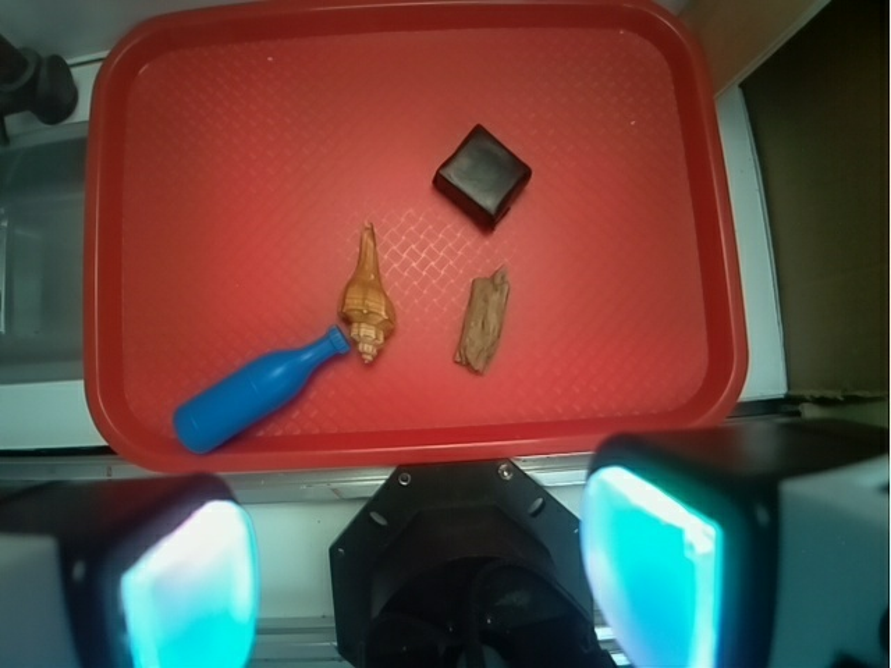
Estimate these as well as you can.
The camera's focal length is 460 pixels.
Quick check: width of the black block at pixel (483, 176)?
~4.6 cm.
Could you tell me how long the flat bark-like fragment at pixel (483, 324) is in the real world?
~6.3 cm.
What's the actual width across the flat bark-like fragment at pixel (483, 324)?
~2.4 cm.
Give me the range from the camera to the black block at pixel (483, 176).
~27.1 cm.
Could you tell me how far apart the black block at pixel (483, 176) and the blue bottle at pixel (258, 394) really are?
~18.1 cm.
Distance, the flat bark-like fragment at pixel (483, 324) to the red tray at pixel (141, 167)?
~24.3 cm.
